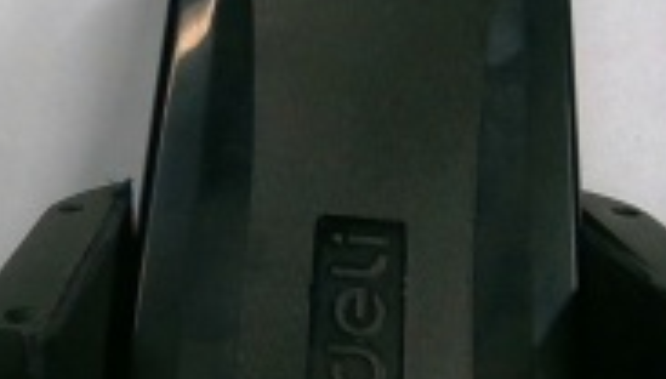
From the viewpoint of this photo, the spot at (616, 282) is 7.9 cm away.
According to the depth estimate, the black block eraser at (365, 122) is 8.2 cm from the camera.
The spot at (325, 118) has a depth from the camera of 8.1 cm.
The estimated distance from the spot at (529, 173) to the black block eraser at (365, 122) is 1.7 cm.
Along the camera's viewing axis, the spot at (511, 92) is 8.5 cm out.
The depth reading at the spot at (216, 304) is 7.6 cm.
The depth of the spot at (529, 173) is 8.2 cm.
